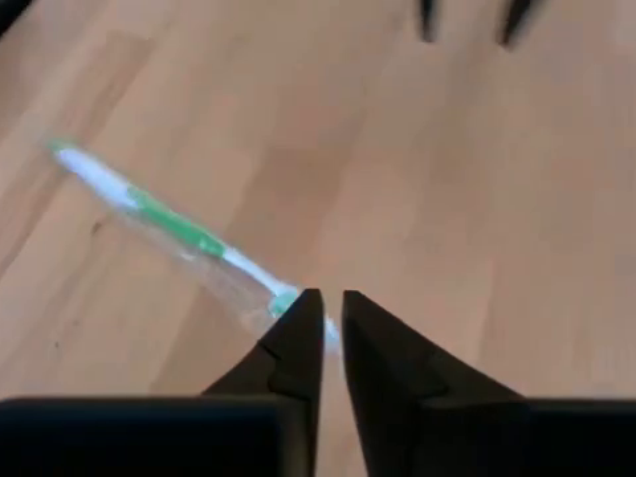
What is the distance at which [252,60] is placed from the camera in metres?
0.270

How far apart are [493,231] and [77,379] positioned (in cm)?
22.6

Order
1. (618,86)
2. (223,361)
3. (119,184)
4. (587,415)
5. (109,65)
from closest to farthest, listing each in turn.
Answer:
(587,415), (223,361), (119,184), (109,65), (618,86)

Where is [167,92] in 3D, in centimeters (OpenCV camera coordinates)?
(-9.1, -8.9, 25.5)

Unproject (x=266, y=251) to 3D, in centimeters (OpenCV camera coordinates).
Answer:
(-2.7, 0.7, 22.5)

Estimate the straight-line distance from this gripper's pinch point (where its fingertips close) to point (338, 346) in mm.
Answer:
107

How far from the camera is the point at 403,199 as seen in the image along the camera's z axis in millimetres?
245

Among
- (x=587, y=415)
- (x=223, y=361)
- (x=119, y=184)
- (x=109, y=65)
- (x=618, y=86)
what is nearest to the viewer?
(x=587, y=415)

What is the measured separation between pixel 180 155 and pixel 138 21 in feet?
0.353

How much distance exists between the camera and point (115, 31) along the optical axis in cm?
26.8

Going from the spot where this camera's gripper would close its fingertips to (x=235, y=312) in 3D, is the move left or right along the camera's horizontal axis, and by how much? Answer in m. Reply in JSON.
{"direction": "left", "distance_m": 0.046}

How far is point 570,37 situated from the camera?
1.000 feet

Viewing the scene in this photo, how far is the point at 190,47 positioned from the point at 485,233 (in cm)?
21.3

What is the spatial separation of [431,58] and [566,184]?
0.115m

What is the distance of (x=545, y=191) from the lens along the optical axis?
257mm

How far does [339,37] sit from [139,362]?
0.232 metres

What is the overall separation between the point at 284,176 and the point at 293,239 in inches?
1.49

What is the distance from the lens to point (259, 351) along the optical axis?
2.80 inches

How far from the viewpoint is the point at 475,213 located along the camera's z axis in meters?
0.246

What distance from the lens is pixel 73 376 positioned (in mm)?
192

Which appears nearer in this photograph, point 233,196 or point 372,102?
point 233,196

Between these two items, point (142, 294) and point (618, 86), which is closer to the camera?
point (142, 294)

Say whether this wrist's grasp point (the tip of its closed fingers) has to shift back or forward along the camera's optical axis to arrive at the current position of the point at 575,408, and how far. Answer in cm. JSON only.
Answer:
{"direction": "back", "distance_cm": 7.3}

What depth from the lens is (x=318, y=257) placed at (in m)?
0.227

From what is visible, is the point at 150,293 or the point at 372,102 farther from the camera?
the point at 372,102

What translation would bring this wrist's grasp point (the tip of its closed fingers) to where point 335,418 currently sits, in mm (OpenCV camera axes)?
(4, 65, 89)

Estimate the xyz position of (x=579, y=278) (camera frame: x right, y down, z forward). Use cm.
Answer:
(14.1, 2.2, 23.8)
